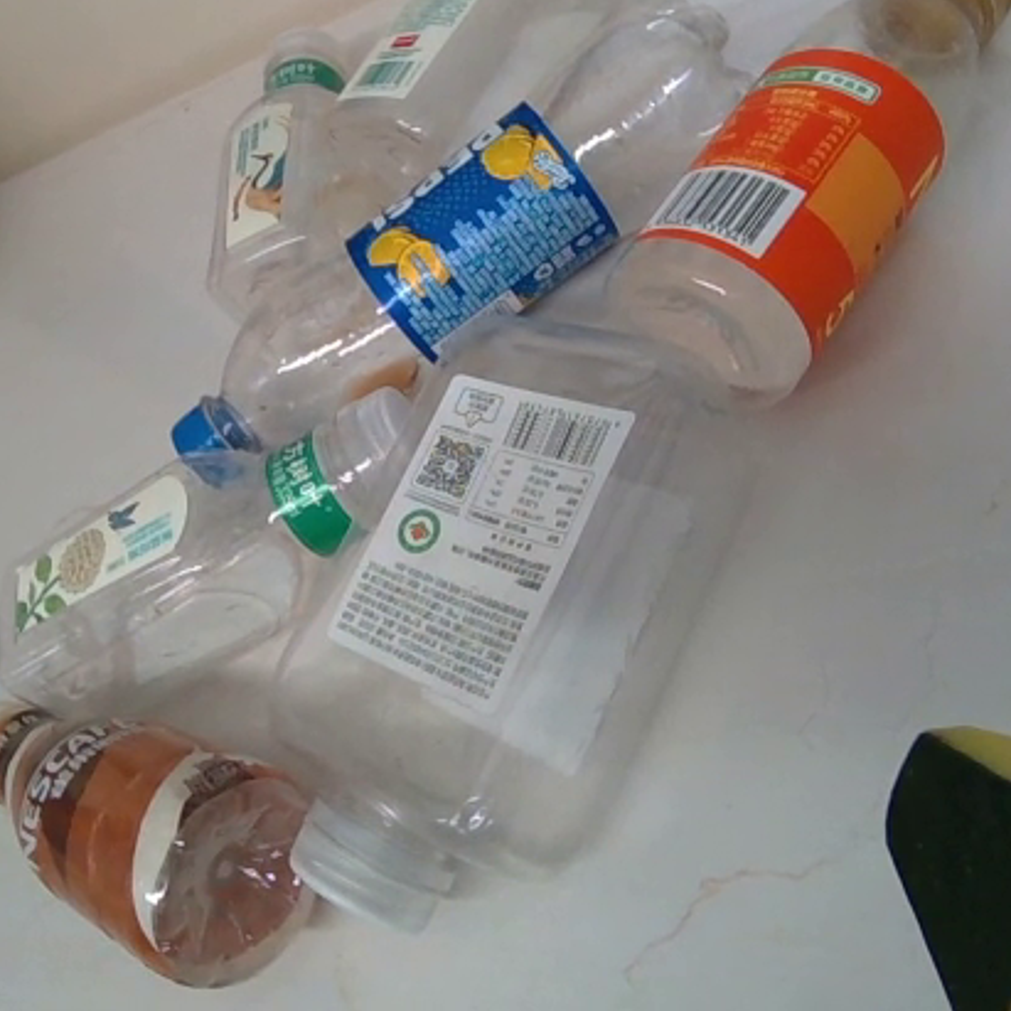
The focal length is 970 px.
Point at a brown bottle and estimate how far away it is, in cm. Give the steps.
Location: (138, 844)
Endpoints: (101, 928), (173, 735)
Span in pixels = √((173 − 101)² + (928 − 735)²) = 206 px
Real span ≈ 5.3 cm
Distance from the camera = focal length × real span ÷ span in pixels = 970 × 5.3 ÷ 206 = 25.0 cm
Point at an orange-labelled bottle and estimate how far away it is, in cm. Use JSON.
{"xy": [808, 183], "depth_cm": 24.3}
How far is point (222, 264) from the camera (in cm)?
37.1
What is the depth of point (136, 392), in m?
0.462
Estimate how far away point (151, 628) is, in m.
0.314
